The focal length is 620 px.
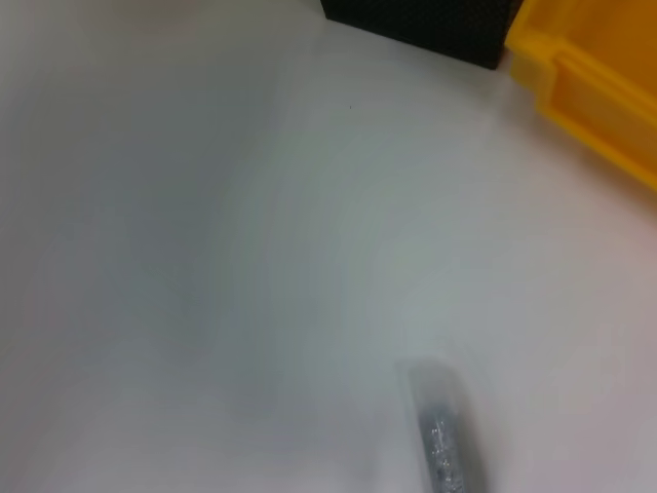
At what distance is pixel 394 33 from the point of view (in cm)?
23.9

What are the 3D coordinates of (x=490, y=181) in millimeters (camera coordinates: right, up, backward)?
(58, 25, -232)

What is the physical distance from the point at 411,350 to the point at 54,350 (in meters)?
0.139

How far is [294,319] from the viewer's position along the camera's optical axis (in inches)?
9.26

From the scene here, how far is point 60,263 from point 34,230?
0.018m

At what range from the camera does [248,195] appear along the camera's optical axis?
24.5cm

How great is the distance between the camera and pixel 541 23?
0.172m

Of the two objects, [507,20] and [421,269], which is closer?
[507,20]

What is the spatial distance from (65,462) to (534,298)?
186mm

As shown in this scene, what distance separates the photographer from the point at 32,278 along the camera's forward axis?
0.829 ft

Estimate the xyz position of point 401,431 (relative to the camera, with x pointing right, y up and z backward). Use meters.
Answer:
(0.024, -0.066, -0.224)

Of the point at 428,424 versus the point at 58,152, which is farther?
the point at 58,152

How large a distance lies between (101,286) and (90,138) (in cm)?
6.2

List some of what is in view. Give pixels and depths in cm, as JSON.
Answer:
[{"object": "pen holder", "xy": [431, 27], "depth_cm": 22.5}, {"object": "grey art knife", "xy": [443, 438], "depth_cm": 21.9}]

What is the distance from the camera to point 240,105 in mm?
251

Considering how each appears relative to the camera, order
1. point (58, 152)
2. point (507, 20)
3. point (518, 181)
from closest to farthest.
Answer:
point (507, 20)
point (518, 181)
point (58, 152)

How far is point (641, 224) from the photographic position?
0.730ft

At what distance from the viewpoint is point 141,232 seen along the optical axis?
24.9cm
